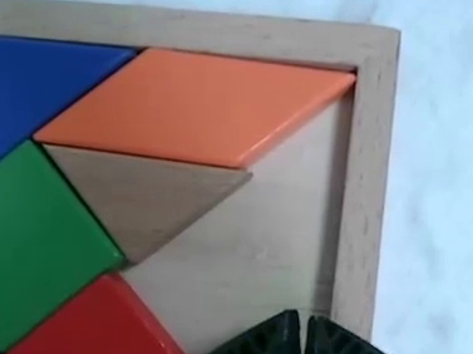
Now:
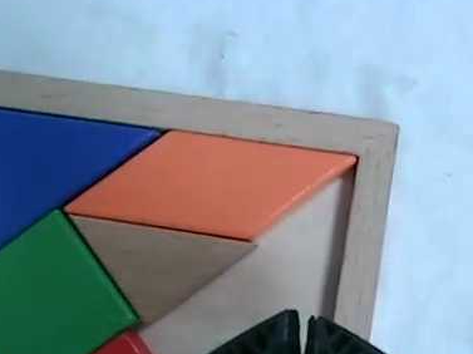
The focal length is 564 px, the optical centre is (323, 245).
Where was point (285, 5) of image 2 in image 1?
out of view
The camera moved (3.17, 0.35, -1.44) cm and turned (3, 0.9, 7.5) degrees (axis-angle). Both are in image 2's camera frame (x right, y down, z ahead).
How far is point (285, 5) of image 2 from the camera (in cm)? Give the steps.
Match in image 1: out of view, so can't triangulate
Estimated depth: about 16.7 cm
